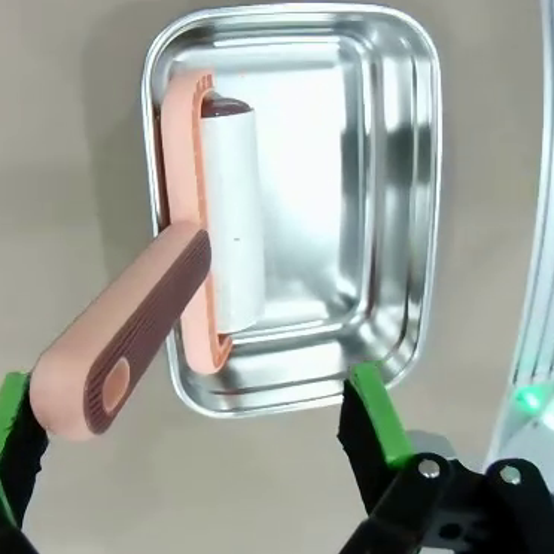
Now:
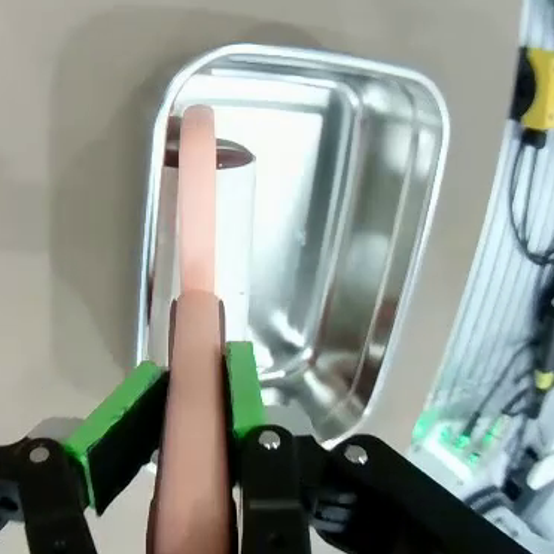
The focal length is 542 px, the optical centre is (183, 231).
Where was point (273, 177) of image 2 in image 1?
[302, 136]
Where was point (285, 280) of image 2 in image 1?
[327, 234]
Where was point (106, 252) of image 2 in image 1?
[150, 218]
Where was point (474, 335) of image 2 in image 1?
out of view
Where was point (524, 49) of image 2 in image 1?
out of view
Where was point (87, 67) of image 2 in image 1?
[108, 60]
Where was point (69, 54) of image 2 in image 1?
[91, 51]
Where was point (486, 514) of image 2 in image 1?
out of view
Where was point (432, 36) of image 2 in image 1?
out of view
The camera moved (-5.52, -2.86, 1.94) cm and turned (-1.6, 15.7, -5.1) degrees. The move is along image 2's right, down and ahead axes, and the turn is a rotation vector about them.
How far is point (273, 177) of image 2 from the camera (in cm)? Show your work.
Match in image 1: (302, 136)
Lens distortion: small
Without the rotation = (302, 136) rotated by (1.6, -15.7, 5.1) degrees = (160, 127)
Shift in x = 160 - 273 = -113 px
Pixels from centre = 160 - 183 = -23 px
Depth = (focal length · move right - pixels from centre · move ahead) / shift = (542 · (-5.52) - (-23) · 1.94) / (-113) = (-2991.84 - (-44.62)) / (-113) = -2947.22 / (-113) = 26.1 cm
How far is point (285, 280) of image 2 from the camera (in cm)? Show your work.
Match in image 1: (327, 234)
Lens distortion: small
Without the rotation = (327, 234) rotated by (1.6, -15.7, 5.1) degrees = (175, 225)
Shift in x = 175 - 285 = -110 px
Pixels from centre = 175 - 183 = -8 px
Depth = (focal length · move right - pixels from centre · move ahead) / shift = (542 · (-5.52) - (-8) · 1.94) / (-110) = (-2991.84 - (-15.52)) / (-110) = -2976.32 / (-110) = 27.1 cm
